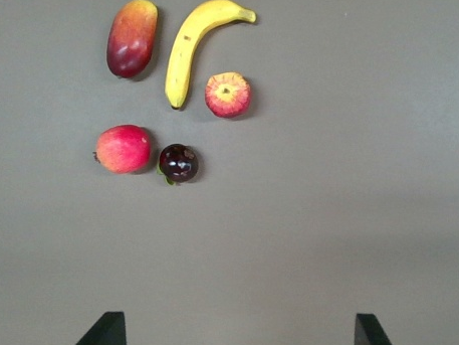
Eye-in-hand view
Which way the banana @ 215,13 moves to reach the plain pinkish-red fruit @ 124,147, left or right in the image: left.
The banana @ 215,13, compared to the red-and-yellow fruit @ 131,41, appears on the right side in the image.
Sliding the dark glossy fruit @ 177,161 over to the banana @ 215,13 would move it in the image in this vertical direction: up.
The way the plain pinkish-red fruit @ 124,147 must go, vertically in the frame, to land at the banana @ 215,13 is up.
